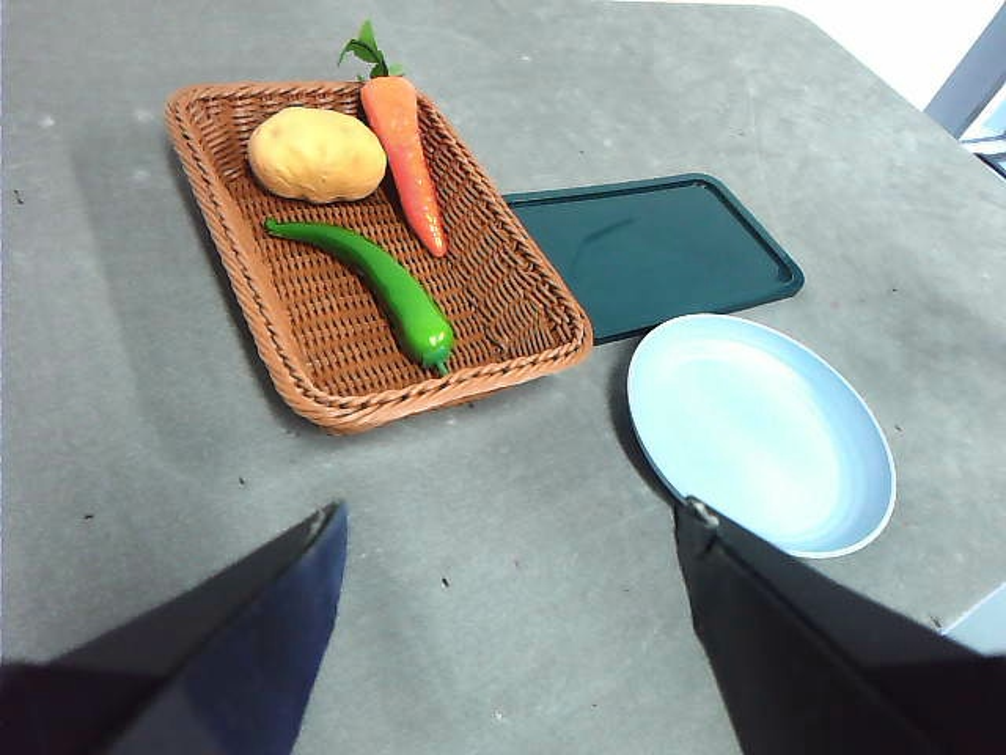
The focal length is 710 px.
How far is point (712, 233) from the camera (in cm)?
65.8
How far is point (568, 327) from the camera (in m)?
0.449
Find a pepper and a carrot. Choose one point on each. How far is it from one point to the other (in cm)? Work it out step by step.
Pepper: pixel (412, 310), depth ~ 44.0 cm
Carrot: pixel (404, 142), depth ~ 51.3 cm
Offset across the image ~ 12.8 cm
Depth offset = 51.3 - 44.0 = 7.3 cm
Straight-line distance = sqrt(offset across the image**2 + depth offset**2) = sqrt(12.8**2 + 7.3**2) = 14.7 cm
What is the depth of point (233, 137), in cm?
50.2
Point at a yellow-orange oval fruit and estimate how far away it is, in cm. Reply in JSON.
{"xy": [316, 154], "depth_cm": 47.8}
